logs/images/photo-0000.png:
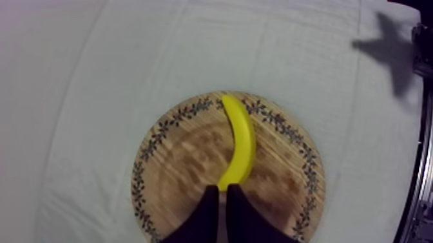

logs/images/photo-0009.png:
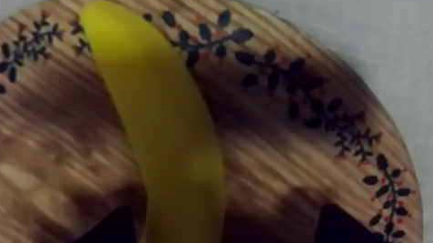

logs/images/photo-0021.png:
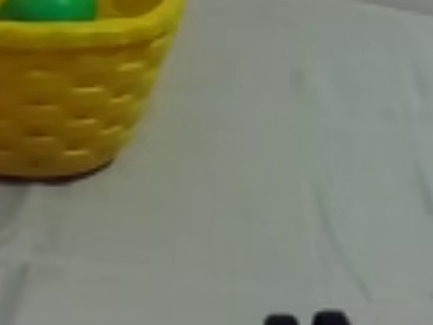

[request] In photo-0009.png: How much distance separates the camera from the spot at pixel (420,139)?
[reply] 18.3 centimetres
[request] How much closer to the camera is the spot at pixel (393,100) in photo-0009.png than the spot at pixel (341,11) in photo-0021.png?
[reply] 44.6 centimetres
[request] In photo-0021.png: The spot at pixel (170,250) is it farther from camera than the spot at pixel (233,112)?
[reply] No
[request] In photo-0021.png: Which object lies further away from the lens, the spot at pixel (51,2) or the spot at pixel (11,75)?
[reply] The spot at pixel (51,2)
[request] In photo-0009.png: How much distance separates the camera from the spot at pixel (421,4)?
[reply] 16.8 centimetres
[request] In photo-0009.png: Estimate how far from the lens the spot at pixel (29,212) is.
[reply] 18.1 centimetres
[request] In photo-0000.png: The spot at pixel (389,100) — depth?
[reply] 33.2 centimetres
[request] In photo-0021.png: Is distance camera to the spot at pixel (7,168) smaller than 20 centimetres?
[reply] No
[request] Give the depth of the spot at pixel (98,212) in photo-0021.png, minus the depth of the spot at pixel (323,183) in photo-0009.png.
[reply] 19.9 centimetres
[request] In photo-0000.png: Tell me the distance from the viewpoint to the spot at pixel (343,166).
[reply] 33.7 centimetres
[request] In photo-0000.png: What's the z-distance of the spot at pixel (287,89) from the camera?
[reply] 37.5 centimetres
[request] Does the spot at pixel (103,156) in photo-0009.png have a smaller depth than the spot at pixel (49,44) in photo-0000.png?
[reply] Yes
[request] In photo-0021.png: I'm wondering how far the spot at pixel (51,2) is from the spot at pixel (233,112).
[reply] 14.8 centimetres
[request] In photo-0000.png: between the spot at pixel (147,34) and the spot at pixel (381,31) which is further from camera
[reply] The spot at pixel (147,34)
